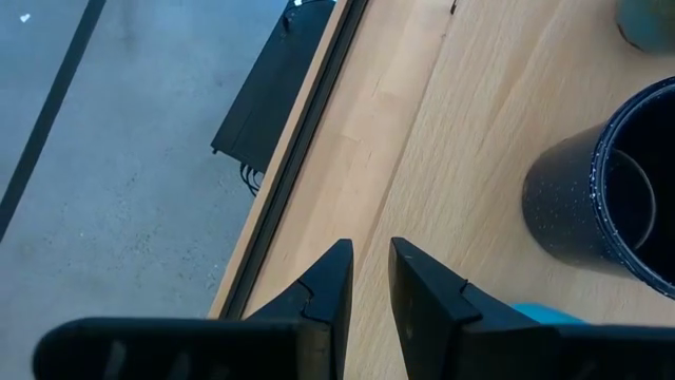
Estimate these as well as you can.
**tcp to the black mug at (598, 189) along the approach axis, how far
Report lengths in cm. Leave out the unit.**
4.7

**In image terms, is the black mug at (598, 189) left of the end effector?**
No

